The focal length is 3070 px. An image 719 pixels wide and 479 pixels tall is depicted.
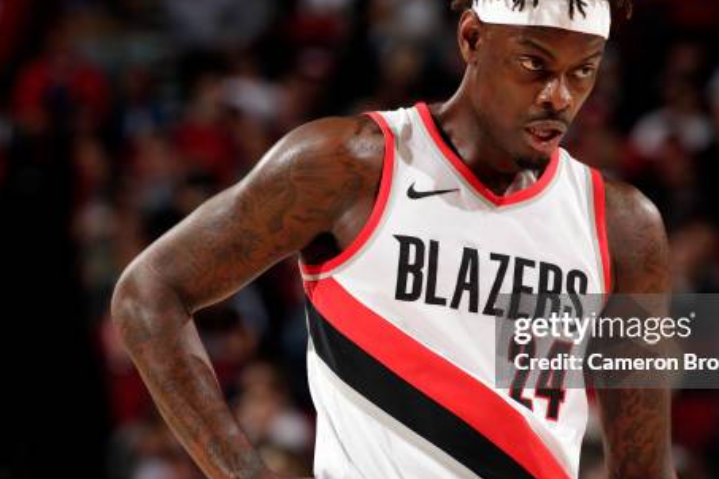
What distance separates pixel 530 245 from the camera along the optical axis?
274 inches

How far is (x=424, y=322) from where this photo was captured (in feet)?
22.0

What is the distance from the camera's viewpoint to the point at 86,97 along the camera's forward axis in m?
20.9

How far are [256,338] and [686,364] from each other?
30.3ft

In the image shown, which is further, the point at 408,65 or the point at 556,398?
the point at 408,65

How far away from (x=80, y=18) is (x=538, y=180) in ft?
55.5

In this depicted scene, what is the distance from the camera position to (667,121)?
1936cm

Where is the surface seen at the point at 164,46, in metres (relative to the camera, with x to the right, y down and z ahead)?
(-1.52, -1.50, 23.88)

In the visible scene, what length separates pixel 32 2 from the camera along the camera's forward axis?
23.5 meters

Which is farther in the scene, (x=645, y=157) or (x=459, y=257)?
(x=645, y=157)

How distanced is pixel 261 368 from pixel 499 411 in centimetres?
921

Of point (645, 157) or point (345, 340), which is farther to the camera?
point (645, 157)

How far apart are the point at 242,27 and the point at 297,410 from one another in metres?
6.59

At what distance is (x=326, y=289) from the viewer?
269 inches

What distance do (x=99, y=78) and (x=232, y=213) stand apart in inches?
583

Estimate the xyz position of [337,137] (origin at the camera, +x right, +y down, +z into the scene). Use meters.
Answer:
(-0.05, -0.23, 6.80)

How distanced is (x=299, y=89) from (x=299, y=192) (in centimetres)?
1376

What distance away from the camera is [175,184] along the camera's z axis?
1877cm

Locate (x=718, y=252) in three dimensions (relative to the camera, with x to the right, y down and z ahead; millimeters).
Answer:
(1988, 75, 16987)

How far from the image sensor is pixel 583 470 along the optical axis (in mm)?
15096

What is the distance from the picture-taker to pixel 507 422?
265 inches
